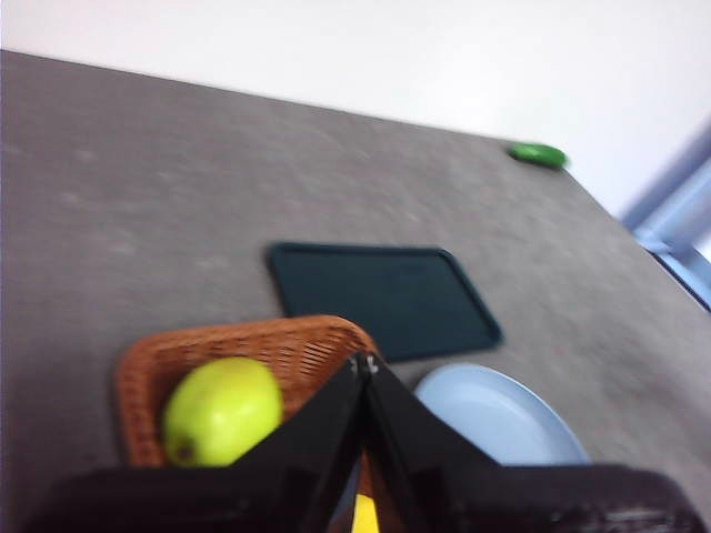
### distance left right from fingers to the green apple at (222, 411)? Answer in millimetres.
left: 86

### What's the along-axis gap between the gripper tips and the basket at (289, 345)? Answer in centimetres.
24.6

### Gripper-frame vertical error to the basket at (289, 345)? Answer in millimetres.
down: 132

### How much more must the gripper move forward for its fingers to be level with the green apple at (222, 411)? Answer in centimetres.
14.4

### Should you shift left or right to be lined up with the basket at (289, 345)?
left

